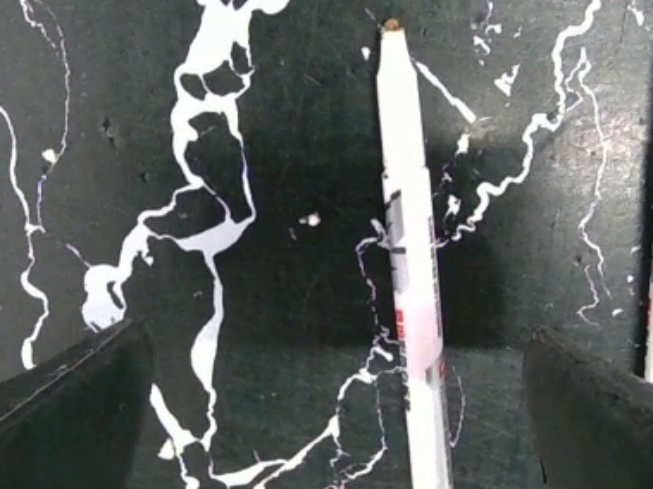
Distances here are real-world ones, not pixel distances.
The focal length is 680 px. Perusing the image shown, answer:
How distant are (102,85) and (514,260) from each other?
0.326 feet

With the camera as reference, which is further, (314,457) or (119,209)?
(314,457)

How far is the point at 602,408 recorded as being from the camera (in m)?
0.101

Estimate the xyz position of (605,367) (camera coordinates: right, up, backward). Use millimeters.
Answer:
(46, -20, -111)

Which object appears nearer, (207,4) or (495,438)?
(207,4)

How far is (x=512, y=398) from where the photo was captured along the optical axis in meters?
0.172

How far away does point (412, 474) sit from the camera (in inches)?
6.94

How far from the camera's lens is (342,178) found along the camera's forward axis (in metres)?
0.150

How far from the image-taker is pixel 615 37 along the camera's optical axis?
13.2 cm

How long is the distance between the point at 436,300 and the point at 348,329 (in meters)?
0.026

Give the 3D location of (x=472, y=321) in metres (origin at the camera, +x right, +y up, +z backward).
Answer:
(0.036, -0.019, -0.163)

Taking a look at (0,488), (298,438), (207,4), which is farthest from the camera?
(298,438)

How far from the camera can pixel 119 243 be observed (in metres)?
0.162

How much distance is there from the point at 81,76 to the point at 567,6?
0.331 ft

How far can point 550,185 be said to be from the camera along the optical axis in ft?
0.481

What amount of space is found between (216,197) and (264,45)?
3.6cm

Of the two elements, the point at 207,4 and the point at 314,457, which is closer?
the point at 207,4

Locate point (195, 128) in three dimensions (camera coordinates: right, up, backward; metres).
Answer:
(-0.028, 0.025, -0.148)

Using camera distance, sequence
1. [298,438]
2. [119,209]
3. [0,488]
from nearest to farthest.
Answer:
[0,488], [119,209], [298,438]

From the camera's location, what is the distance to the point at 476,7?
13.2cm

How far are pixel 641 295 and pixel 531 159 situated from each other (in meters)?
0.044

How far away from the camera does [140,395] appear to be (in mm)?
141

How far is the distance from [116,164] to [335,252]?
0.175ft
